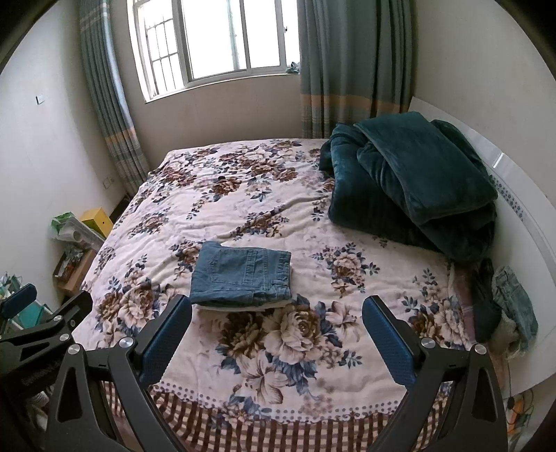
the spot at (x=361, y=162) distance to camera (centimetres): 80.5
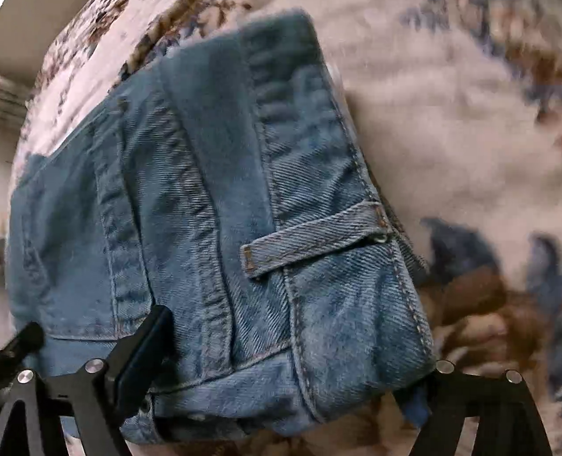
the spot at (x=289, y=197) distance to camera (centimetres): 8.1
